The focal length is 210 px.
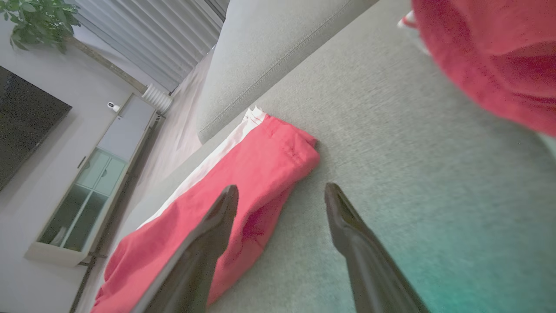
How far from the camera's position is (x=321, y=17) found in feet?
1.380

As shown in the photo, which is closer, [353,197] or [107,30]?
[353,197]

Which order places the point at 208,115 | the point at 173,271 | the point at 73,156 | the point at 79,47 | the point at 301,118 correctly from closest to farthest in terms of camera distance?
the point at 173,271
the point at 301,118
the point at 208,115
the point at 73,156
the point at 79,47

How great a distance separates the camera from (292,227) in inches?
6.21

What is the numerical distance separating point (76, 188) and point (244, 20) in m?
2.062

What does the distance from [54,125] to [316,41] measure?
2.792 m

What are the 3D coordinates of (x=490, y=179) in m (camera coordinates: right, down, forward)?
(0.099, 0.003, 0.097)

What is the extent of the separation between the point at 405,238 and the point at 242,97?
48.3 cm

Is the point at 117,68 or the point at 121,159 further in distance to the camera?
the point at 117,68

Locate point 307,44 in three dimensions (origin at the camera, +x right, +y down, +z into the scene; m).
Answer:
(0.059, -0.264, 0.435)

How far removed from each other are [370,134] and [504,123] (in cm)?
6.8

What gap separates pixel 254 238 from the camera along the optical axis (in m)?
0.160

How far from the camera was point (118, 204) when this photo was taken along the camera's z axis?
7.506 ft

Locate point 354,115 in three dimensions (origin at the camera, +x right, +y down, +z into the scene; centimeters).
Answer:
(5.9, -4.6, 16.9)

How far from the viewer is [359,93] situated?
0.580 ft

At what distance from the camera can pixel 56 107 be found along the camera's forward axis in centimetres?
209.2

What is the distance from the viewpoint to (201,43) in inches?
126.43

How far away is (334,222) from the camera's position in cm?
8.8

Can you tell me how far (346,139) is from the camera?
0.162 m

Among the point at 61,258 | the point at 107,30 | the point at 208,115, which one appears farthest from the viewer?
the point at 107,30

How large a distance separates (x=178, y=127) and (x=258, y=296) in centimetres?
236.1

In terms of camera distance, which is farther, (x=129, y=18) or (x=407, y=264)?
(x=129, y=18)

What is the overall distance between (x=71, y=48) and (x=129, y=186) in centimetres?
196.5
